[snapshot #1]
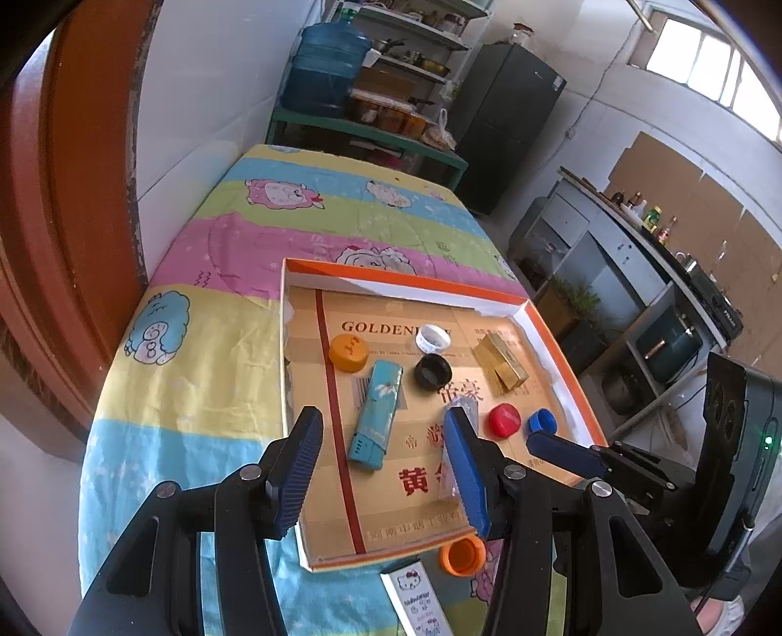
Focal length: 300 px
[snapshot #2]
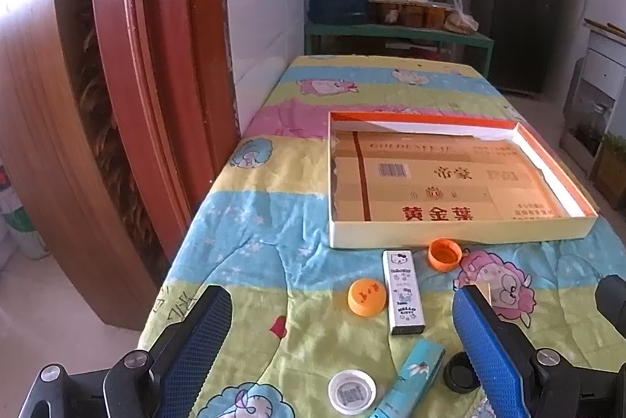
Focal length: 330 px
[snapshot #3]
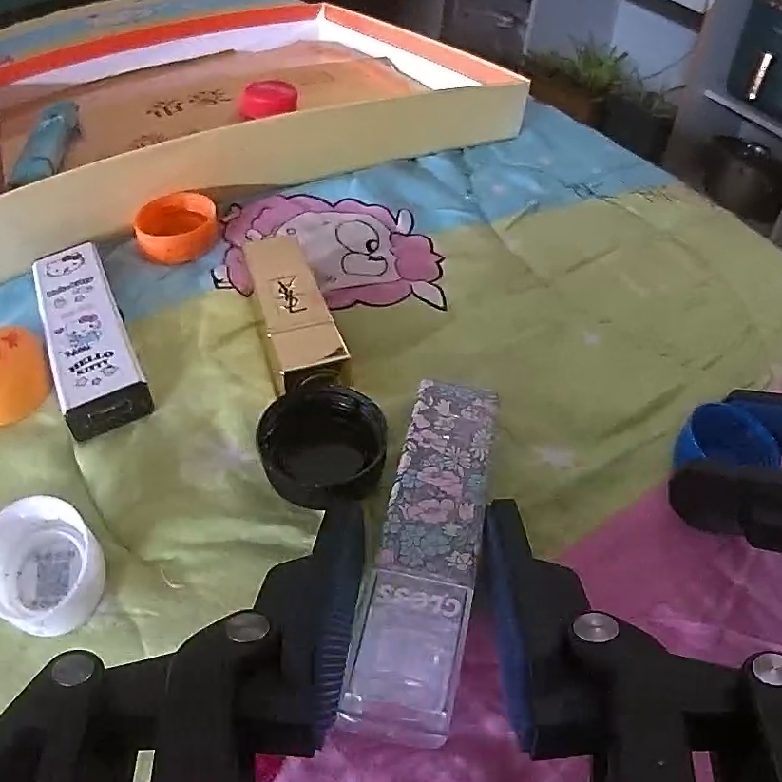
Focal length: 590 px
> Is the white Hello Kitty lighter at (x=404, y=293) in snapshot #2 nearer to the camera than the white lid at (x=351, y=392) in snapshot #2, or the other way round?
white lid
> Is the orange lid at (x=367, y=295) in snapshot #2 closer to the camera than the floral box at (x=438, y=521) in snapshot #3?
no
